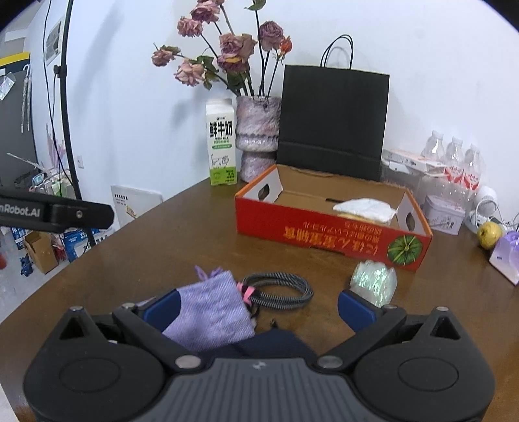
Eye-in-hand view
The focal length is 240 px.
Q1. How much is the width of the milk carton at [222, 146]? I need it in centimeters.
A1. 7.1 cm

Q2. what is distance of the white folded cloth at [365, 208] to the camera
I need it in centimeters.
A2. 38.8 cm

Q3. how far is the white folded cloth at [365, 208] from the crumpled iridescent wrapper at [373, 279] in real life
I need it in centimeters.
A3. 17.1 cm

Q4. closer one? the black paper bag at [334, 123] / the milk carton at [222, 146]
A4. the black paper bag

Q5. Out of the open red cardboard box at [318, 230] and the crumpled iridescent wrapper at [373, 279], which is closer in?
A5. the crumpled iridescent wrapper

